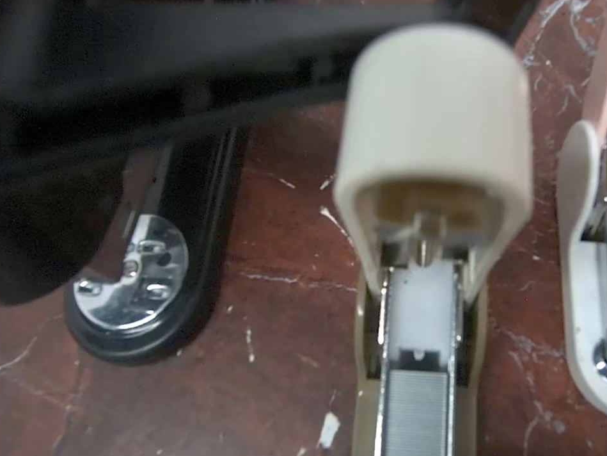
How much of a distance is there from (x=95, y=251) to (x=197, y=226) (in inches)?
1.40

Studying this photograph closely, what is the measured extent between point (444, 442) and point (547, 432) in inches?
1.36

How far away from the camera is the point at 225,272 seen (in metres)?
0.128

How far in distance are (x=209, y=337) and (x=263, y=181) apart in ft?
0.144

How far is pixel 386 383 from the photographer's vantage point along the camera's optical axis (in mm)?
81

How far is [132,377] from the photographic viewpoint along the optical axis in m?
0.123

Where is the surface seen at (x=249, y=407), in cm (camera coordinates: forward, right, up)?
(11.2, -1.2, -4.2)

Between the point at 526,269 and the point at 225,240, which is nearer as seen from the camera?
the point at 526,269

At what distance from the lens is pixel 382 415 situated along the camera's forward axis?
79 mm

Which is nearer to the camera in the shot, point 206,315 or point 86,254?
point 86,254

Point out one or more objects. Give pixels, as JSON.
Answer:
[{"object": "opened cream plastic stapler", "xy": [431, 117]}]

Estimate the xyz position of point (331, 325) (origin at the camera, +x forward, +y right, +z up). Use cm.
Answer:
(11.4, 0.8, -2.4)

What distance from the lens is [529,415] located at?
0.093 meters

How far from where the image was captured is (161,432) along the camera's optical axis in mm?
116

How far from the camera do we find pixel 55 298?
138 millimetres

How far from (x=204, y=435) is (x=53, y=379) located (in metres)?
0.044

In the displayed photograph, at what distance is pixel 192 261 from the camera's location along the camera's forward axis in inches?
4.78

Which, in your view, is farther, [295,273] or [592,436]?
[295,273]
